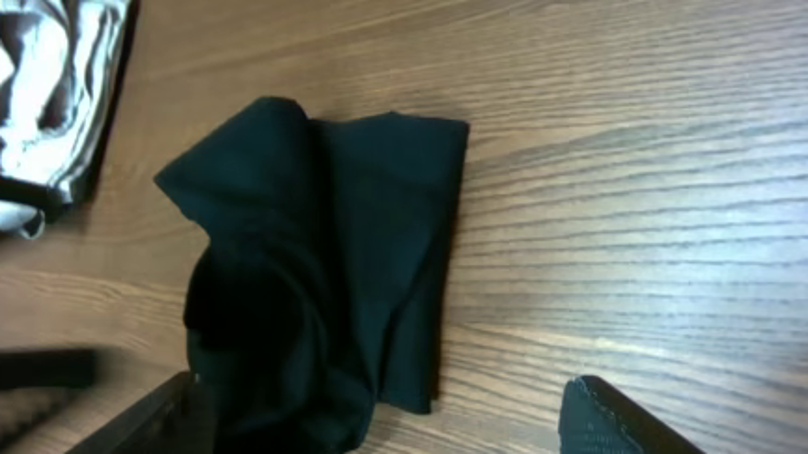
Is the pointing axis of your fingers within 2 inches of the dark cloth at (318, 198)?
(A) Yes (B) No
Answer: B
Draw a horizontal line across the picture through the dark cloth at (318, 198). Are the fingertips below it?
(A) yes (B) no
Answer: A
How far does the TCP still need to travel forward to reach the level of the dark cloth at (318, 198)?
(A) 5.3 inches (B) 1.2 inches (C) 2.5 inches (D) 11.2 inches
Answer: D
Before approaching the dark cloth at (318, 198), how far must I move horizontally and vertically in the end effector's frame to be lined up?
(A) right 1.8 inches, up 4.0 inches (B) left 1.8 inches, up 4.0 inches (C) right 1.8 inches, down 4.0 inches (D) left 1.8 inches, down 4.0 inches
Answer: D
